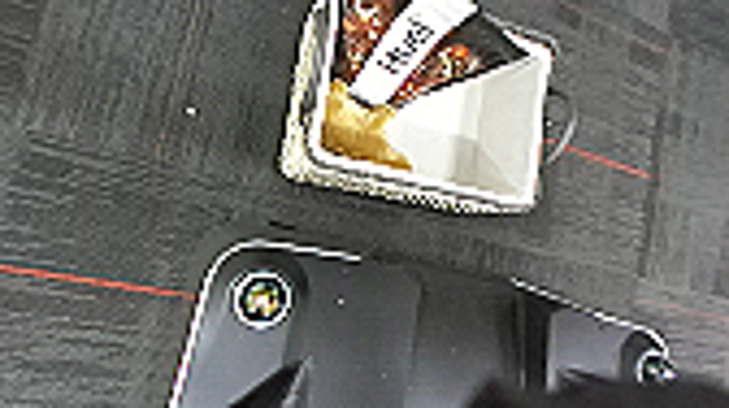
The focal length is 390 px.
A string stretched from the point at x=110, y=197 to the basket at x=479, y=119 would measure 0.657 metres.
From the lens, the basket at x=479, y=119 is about 0.768 metres away.
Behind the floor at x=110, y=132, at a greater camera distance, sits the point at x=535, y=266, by 0.253 metres.
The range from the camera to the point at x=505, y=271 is 0.807 metres.
